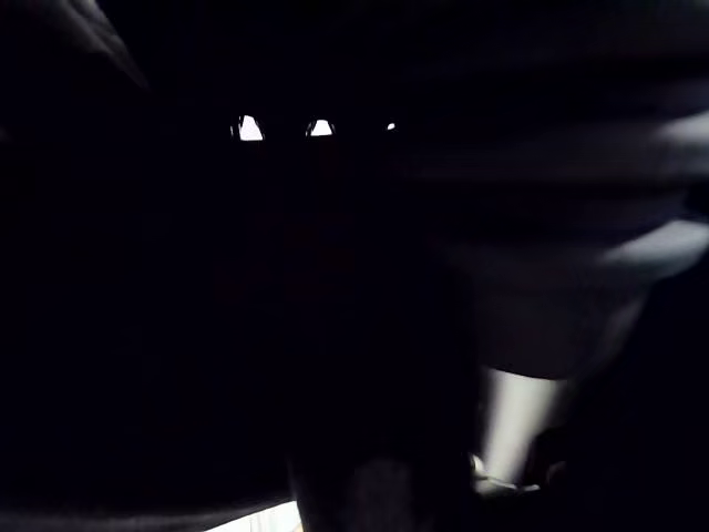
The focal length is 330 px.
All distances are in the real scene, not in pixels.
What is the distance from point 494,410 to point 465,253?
0.103 ft

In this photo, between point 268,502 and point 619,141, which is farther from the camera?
point 268,502

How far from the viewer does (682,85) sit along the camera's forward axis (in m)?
0.039

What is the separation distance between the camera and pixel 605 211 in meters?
0.044

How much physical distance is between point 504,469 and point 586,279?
0.052 meters

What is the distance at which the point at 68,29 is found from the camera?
66 millimetres

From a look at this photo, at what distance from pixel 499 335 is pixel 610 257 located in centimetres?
2.0

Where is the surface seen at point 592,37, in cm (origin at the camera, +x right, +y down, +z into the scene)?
(3.0, -3.1, 4.3)

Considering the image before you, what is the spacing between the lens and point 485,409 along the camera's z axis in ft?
0.211

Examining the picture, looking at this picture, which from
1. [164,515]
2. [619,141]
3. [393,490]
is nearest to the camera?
[619,141]

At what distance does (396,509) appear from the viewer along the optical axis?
0.064 meters

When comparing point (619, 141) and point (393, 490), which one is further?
point (393, 490)

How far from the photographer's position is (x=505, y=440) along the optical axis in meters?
0.070

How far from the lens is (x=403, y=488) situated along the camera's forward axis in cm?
6.3

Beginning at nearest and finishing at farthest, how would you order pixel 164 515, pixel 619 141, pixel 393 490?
pixel 619 141 → pixel 393 490 → pixel 164 515

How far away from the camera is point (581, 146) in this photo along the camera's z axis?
0.139ft

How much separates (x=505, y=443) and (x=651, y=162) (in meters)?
0.059

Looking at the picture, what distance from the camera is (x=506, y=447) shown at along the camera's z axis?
2.88 inches

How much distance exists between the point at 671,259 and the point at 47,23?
118mm

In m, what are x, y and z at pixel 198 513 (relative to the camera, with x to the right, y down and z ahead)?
(-0.044, 0.064, 0.091)

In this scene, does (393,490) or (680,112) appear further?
(393,490)

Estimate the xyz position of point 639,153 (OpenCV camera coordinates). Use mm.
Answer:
(34, -15, 41)

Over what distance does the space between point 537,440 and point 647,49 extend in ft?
0.221
